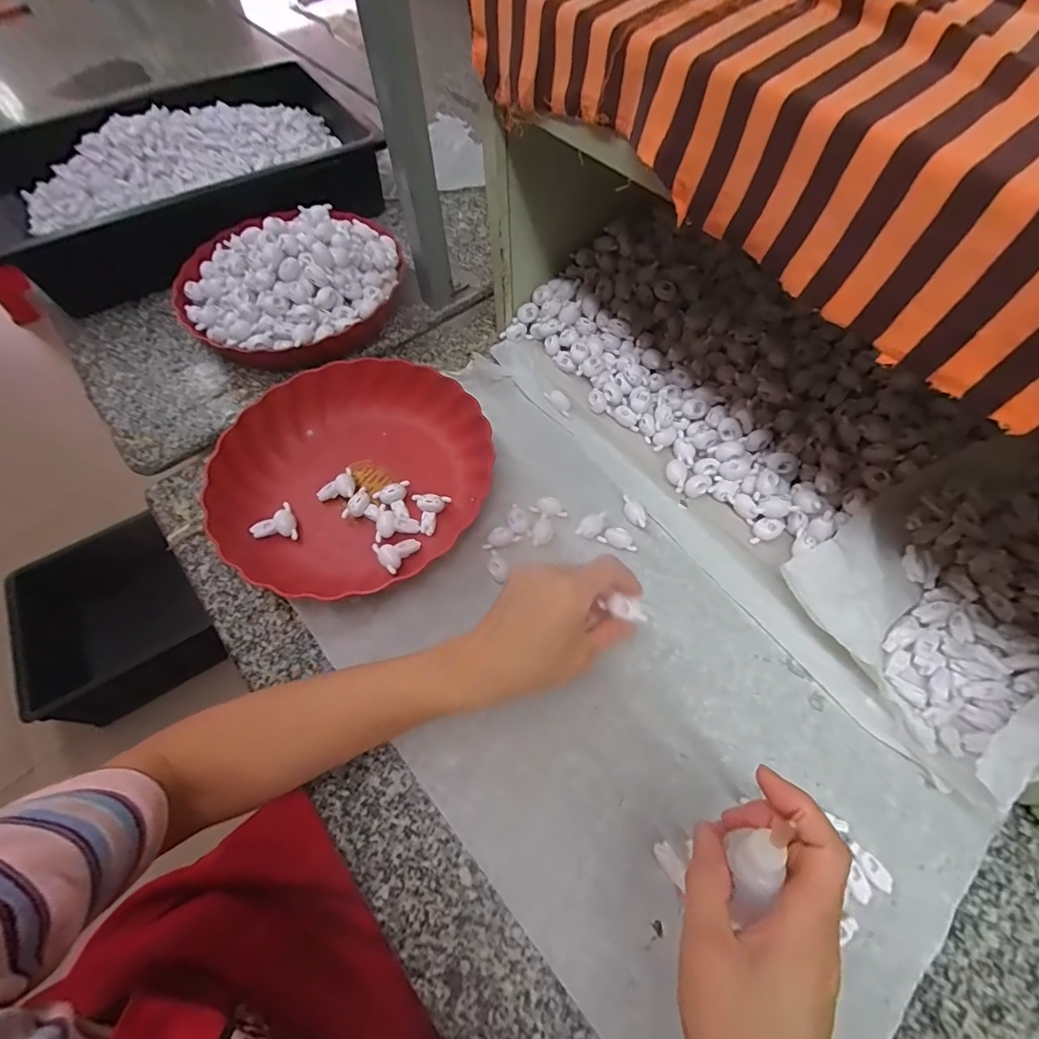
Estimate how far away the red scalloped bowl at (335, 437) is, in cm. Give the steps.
Edge pixels: (203, 482), (492, 482)
True size ≈ 26.5 cm
Size in the image = 492 - 203 = 289 px
Focal length ≈ 480 px
Distance from the camera = focal length · true size / size in the image = 480 · 26.5 / 289 = 44.0 cm
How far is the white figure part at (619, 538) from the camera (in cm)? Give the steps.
Edge pixels: (597, 538), (636, 545)
True size ≈ 3.5 cm
Size in the image = √((636 - 597)² + (545 - 538)²) = 40 px
Distance from the camera = focal length · true size / size in the image = 480 · 3.5 / 40 = 42.0 cm
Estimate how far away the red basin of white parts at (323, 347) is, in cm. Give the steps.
Edge pixels: (170, 289), (399, 289)
True size ≈ 25.6 cm
Size in the image = 399 - 170 = 229 px
Distance from the camera = focal length · true size / size in the image = 480 · 25.6 / 229 = 53.7 cm
